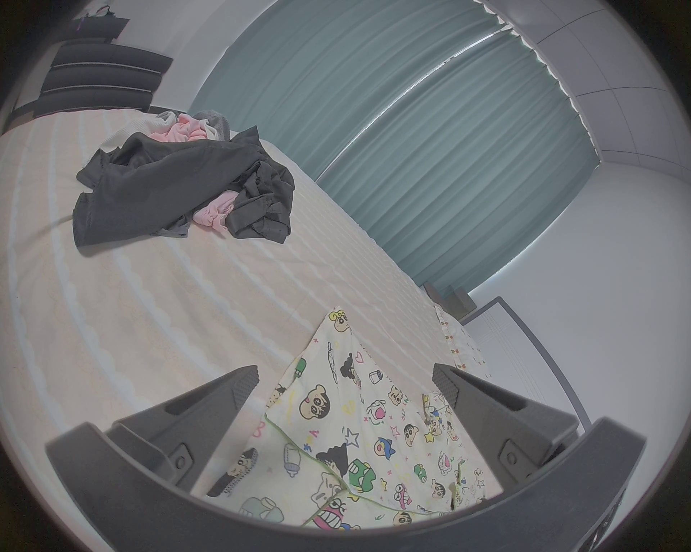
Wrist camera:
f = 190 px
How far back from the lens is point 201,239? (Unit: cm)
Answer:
25.0 centimeters
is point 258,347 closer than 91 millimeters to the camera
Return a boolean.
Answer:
False
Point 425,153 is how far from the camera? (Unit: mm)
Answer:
1147 millimeters
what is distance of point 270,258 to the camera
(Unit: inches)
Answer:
13.9 inches
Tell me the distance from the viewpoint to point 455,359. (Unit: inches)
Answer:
30.3 inches
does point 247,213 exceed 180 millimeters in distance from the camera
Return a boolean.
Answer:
True
